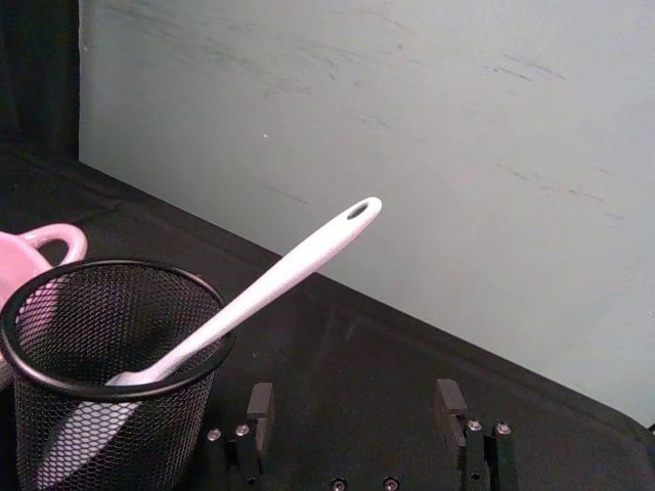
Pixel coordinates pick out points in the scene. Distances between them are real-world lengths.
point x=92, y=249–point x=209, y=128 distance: 462 mm
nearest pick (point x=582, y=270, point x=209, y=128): point x=582, y=270
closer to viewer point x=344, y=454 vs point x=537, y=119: point x=344, y=454
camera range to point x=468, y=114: 630 mm
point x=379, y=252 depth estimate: 761 mm
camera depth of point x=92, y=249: 371 mm
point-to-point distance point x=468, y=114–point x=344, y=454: 540 mm
